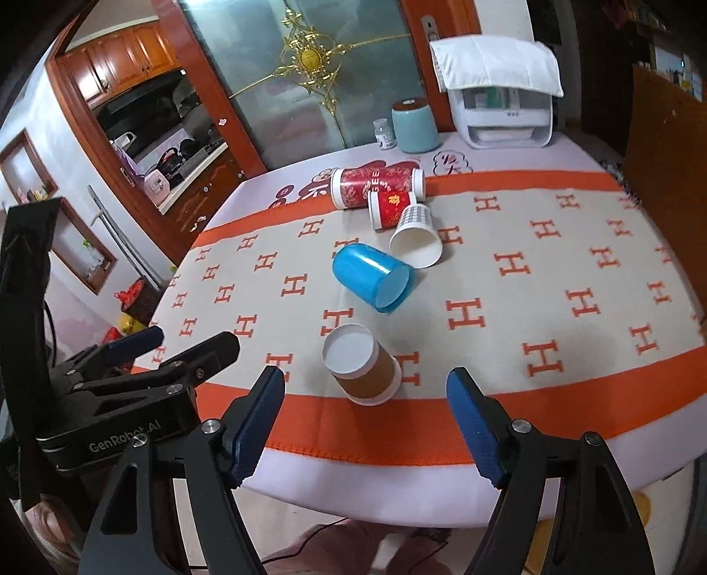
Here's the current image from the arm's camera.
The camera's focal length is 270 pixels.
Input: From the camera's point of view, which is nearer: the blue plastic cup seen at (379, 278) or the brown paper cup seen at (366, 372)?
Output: Should be the brown paper cup.
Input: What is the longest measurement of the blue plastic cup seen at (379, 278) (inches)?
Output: Somewhere around 4.5 in.
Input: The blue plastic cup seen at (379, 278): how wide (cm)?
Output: I'd estimate 6.7 cm.
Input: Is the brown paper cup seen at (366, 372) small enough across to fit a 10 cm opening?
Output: Yes
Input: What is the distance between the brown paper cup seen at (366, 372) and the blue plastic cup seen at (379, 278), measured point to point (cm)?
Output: Best guess: 12.7 cm.
